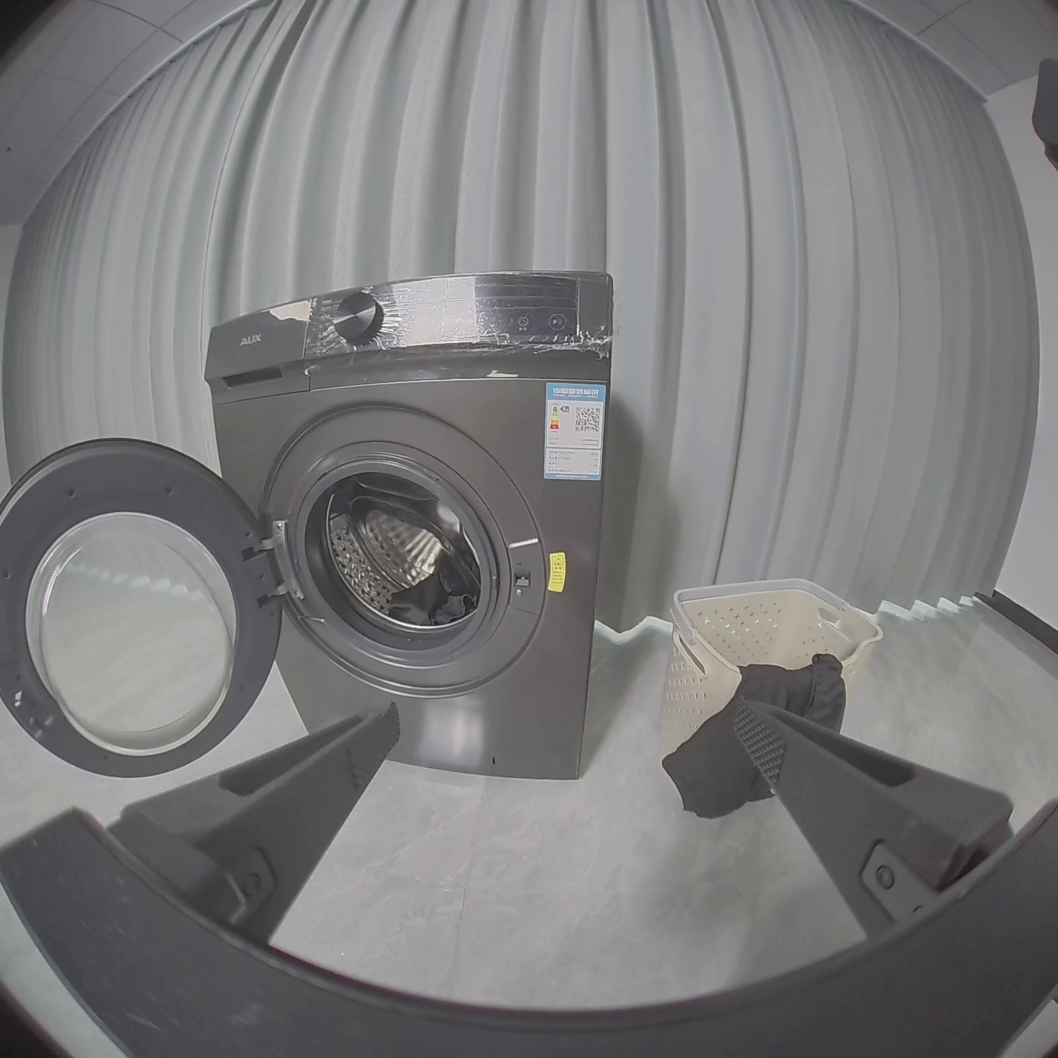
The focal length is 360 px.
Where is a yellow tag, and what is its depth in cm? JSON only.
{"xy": [555, 571], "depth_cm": 46.3}
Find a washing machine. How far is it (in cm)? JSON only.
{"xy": [520, 690], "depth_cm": 53.5}
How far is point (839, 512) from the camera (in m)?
1.03
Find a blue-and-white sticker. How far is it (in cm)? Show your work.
Location: (575, 431)
Opposite edges: (573, 480), (576, 384)
Apparent span = √((576 − 573)² + (480 − 384)²) = 96 px
Actual span ≈ 11.0 cm
Depth = focal length × actual span ÷ apparent span = 360 × 11.0 ÷ 96 = 41.2 cm
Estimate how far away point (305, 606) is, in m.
0.52
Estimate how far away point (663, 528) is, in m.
1.08
